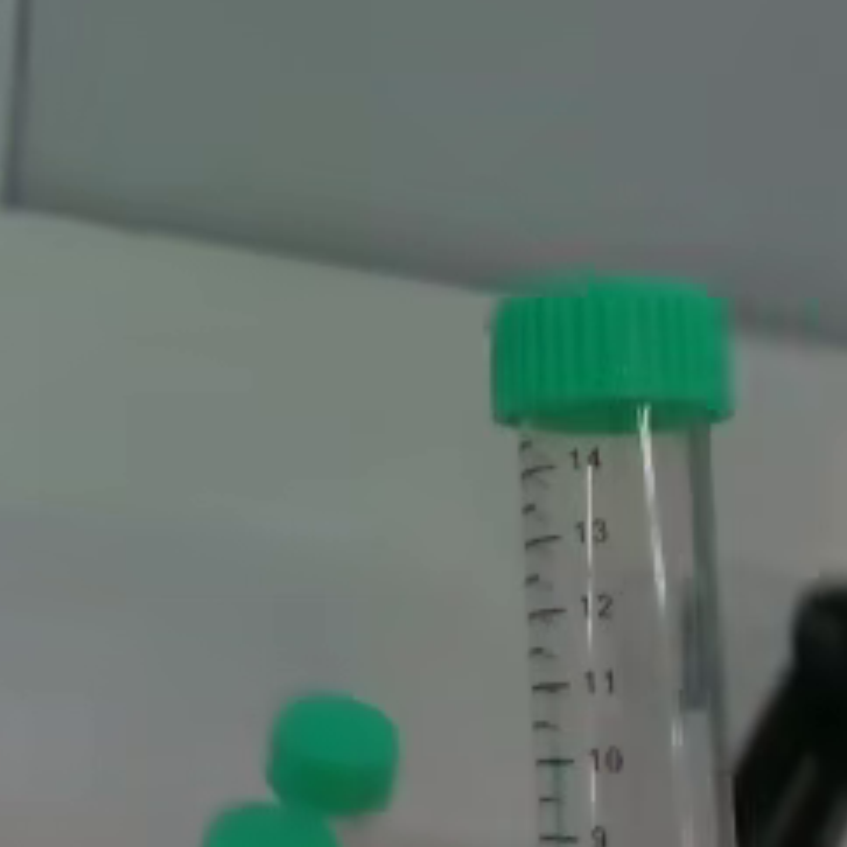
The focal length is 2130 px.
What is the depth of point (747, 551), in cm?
66.4
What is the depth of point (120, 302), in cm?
81.0
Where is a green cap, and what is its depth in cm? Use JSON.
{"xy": [330, 764], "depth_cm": 33.0}
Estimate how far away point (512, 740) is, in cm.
54.8
